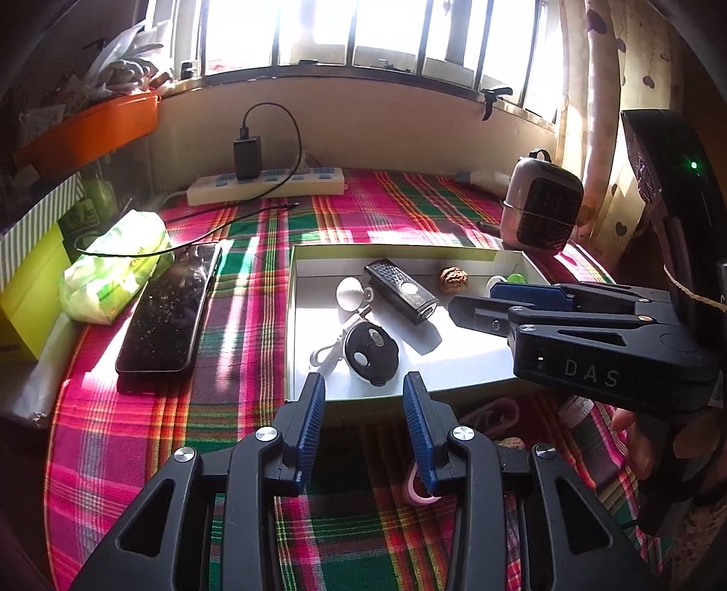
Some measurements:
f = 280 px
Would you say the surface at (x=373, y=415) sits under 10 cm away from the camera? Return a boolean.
False
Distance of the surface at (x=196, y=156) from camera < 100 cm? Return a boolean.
True
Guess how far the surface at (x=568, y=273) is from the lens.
Close to 33.3 cm.
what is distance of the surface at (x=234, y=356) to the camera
The depth is 18.8 cm.
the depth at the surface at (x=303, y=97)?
Roughly 39.8 cm from the viewpoint.
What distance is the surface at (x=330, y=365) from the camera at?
18.8 cm, roughly.
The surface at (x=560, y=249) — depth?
The depth is 32.9 cm.
